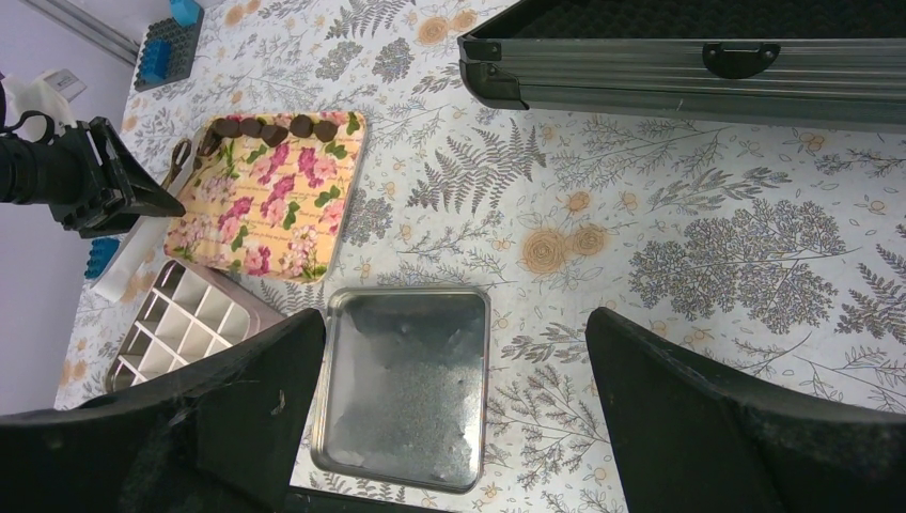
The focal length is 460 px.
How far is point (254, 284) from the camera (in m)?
0.573
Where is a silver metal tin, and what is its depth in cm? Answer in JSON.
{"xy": [397, 433], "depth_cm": 44.9}
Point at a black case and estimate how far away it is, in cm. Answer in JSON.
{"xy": [787, 63], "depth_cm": 22.6}
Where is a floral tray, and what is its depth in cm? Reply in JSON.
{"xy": [262, 195], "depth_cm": 59.8}
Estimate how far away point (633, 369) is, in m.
0.110
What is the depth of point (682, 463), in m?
0.086
